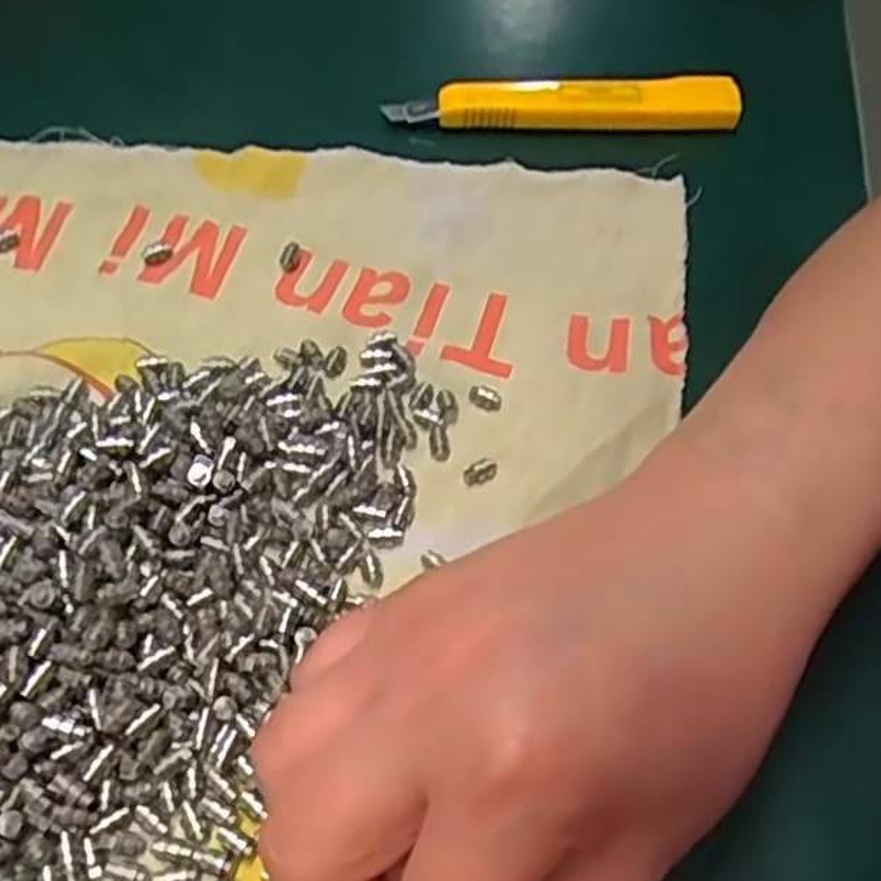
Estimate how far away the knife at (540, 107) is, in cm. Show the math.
Opposite edges: (382, 105), (743, 102)
Physical span parallel to the image plane ≈ 13.9 cm
Span in pixels = sqrt((743 - 382)^2 + (105 - 102)^2) = 361 px
Focal length ≈ 900 px
Distance from the camera = focal length * physical span / span in pixels = 900 * 13.9 / 361 = 34.7 cm
